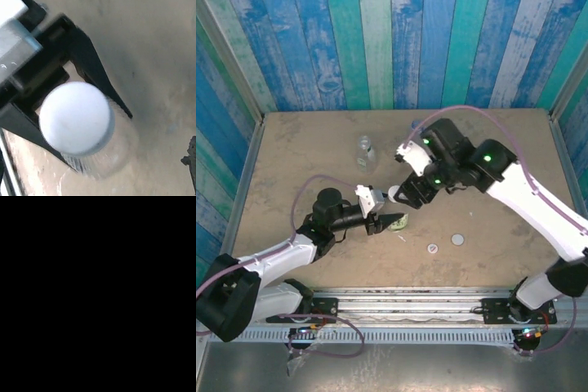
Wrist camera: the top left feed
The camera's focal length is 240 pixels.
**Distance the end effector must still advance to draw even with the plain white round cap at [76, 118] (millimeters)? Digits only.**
27

